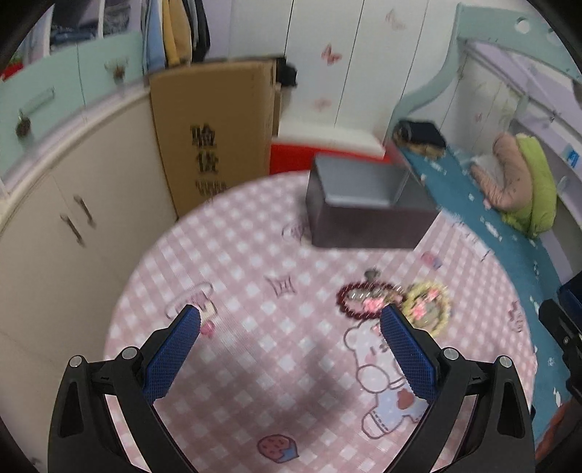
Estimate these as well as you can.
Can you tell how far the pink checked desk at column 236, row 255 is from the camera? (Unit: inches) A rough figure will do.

9

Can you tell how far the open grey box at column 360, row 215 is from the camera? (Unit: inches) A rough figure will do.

9

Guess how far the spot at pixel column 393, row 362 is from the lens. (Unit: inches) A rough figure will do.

7

